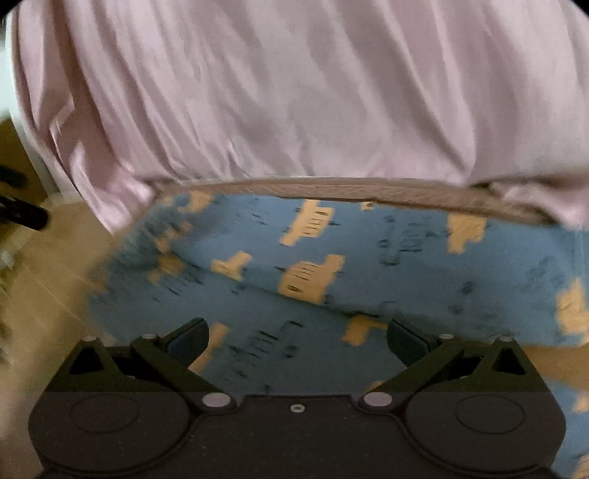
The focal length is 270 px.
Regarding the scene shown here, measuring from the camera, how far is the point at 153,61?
37.2cm

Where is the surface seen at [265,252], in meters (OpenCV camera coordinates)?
(-0.035, 0.000, 0.296)

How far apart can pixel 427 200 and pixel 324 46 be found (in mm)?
235

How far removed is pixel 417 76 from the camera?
0.26m

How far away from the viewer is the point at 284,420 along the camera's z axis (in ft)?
0.16

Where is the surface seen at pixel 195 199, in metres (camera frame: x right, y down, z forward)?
(-0.175, -0.090, 0.445)

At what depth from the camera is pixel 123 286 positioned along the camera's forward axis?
32.4cm

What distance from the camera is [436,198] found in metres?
0.31

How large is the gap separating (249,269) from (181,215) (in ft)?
0.66

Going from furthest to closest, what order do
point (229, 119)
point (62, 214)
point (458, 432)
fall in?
point (62, 214) → point (229, 119) → point (458, 432)

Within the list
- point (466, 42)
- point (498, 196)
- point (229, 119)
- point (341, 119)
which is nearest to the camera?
point (466, 42)

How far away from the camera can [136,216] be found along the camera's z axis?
0.49 m

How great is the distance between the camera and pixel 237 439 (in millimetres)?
43

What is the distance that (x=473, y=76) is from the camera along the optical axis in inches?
8.53

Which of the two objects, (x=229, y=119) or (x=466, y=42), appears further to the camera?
(x=229, y=119)

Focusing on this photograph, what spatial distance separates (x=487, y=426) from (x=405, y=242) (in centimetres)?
24.1

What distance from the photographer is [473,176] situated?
30.7cm

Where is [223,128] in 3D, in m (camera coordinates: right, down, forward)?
(-0.135, -0.222, 0.449)

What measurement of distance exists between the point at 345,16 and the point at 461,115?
0.18 m

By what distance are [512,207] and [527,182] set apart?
1.61 inches

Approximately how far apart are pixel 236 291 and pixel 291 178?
0.728 ft

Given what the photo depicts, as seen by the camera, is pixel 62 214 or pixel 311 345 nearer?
pixel 311 345

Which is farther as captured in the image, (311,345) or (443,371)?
(311,345)
